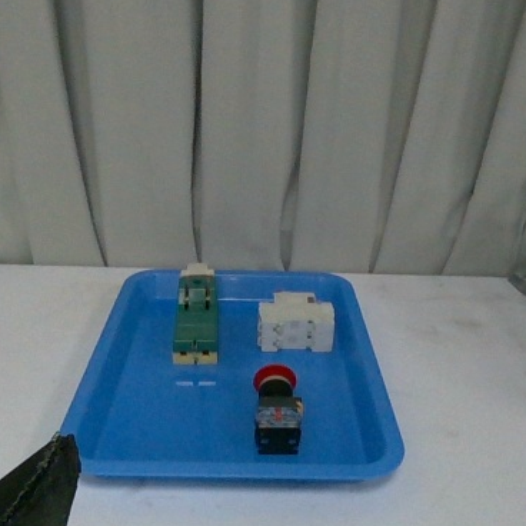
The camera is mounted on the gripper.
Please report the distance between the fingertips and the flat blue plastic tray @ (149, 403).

~16.7 in

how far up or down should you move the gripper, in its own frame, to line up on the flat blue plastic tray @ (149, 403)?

down by 9.7 in

